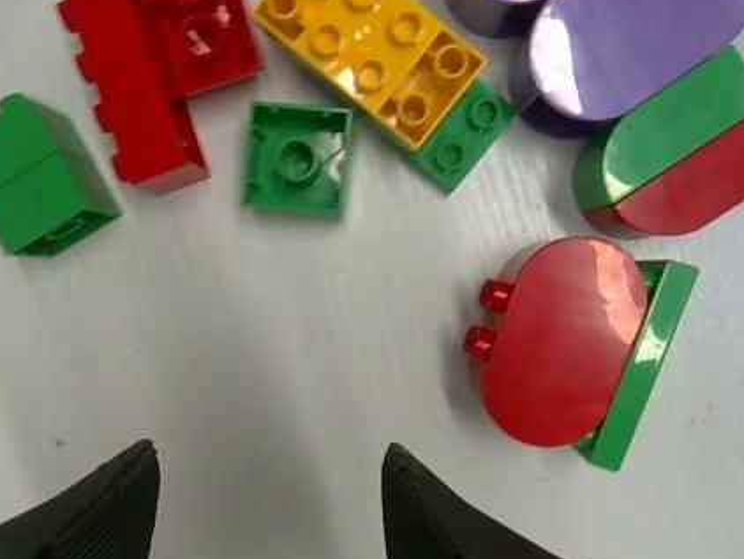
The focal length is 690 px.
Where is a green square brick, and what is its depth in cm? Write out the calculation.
Position in the image: (298, 152)
Edges: (293, 211), (303, 106)
Apparent size = √((303 - 293)² + (211 - 106)²) = 105 px
Actual size ≈ 3.1 cm
Depth = focal length · actual size / apparent size = 690 · 3.1 / 105 = 20.4 cm
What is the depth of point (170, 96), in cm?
21.0
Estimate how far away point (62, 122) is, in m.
0.229
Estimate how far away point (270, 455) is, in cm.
25.0
